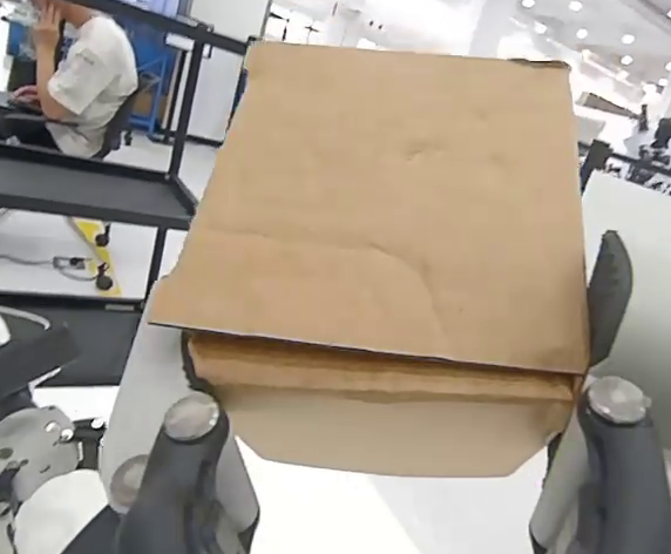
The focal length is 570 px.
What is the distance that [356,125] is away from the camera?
4.71 inches

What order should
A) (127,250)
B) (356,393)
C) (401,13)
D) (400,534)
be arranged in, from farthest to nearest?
(401,13)
(127,250)
(400,534)
(356,393)

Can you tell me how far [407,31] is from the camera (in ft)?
18.62

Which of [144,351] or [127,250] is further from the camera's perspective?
[127,250]

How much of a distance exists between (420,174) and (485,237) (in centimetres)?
1.9

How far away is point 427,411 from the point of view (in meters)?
0.10

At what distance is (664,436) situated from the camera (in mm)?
80

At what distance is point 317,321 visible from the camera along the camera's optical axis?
0.10 meters

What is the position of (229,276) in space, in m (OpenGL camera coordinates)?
(-0.020, -0.001, -0.104)

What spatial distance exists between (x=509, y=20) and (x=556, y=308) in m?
6.25

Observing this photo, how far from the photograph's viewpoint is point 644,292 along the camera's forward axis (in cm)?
8.8

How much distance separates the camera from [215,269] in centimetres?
10.6

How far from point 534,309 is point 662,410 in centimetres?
2.5

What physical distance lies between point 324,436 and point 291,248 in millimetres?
39

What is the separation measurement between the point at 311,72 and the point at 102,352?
1.16 m

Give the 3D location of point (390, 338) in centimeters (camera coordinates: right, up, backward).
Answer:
(0.8, -1.1, -9.4)

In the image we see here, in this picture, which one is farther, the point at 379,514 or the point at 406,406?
the point at 379,514

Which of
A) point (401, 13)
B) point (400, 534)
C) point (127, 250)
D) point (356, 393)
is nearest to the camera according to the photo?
point (356, 393)

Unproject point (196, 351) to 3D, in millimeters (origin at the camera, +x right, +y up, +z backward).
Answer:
(-24, -13, -100)

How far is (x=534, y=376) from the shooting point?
0.304 feet

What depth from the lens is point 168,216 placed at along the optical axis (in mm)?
1051

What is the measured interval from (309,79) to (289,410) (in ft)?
0.23
